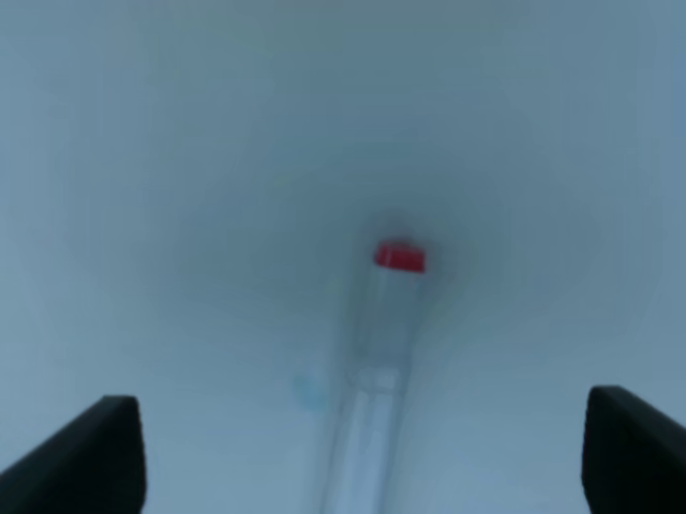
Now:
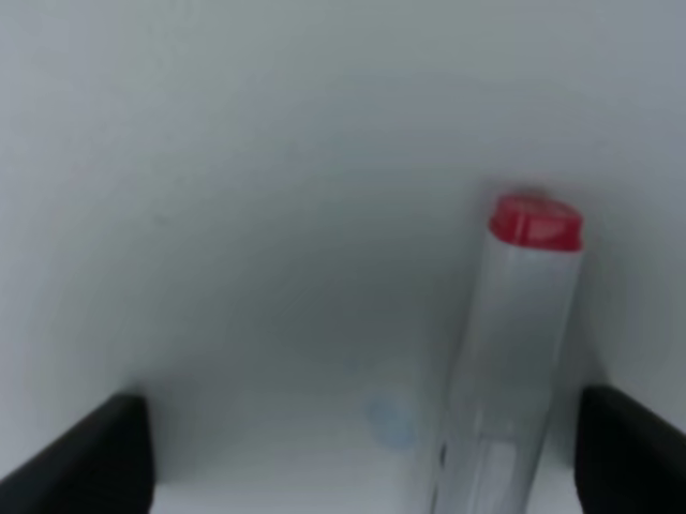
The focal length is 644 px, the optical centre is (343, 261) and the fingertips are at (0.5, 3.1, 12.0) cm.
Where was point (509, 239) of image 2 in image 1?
[383, 264]
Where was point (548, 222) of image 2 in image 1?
[405, 254]
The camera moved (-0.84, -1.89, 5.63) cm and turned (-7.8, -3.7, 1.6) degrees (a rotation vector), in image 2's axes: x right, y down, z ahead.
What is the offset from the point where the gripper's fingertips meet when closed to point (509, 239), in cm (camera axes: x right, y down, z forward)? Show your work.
Same point in image 1: (383, 264)
Lens distortion: small
With the camera's turn undone = (383, 264) rotated by (7.8, 3.7, -1.6) degrees = (424, 174)
Shift in x = 424 - 509 = -85 px
Pixels from centre = 424 - 343 = 81 px
Depth = (focal length × move right - pixels from centre × move ahead) / shift = (644 × (-0.84) - 81 × 5.63) / (-85) = (-540.96 - 456.03) / (-85) = -996.99 / (-85) = 11.7 cm
Right of the camera = (x - centre x) × depth / focal length = (509 - 343) × 11.7 / 644 = 3.0 cm
Down from the camera = (y - centre y) × depth / focal length = (239 - 261) × 11.7 / 644 = -0.4 cm
Offset = (right, down, depth) - fingertips = (3.0, -0.4, 11.7) - (0.5, 3.1, 12.0) = (2.5, -3.5, -0.3) cm
Is that point where the fingertips would close? no
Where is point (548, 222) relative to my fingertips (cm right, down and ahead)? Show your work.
Same point in image 1: (405, 254)
Lens distortion: small
With the camera's turn undone = (405, 254) rotated by (7.8, 3.7, -1.6) degrees = (447, 163)
Shift in x = 447 - 548 = -101 px
Pixels from centre = 447 - 343 = 104 px
Depth = (focal length × move right - pixels from centre × move ahead) / shift = (644 × (-0.84) - 104 × 5.63) / (-101) = (-540.96 - 585.52) / (-101) = -1126.48 / (-101) = 11.2 cm
Right of the camera = (x - centre x) × depth / focal length = (548 - 343) × 11.2 / 644 = 3.6 cm
Down from the camera = (y - centre y) × depth / focal length = (222 - 261) × 11.2 / 644 = -0.7 cm
Offset = (right, down, depth) - fingertips = (3.6, -0.7, 11.2) - (0.5, 3.1, 12.0) = (3.1, -3.8, -0.8) cm
Is that point where the fingertips would close? no
